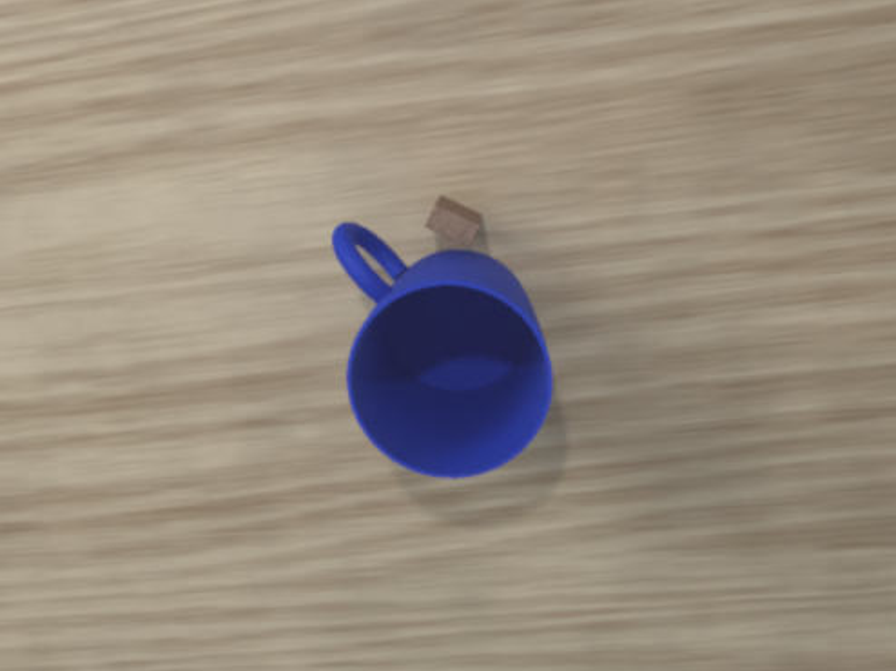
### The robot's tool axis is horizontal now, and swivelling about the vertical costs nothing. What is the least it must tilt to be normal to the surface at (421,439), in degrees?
1

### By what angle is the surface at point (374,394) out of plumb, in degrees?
1

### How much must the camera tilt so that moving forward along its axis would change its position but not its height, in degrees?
76

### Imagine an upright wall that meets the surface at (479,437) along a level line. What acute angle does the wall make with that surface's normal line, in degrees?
89

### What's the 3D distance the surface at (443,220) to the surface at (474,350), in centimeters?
9.3

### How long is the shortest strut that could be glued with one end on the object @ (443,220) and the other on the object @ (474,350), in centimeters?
0.6

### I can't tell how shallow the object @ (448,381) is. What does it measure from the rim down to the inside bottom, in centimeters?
10.9

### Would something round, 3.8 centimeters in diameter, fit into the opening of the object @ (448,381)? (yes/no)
Yes

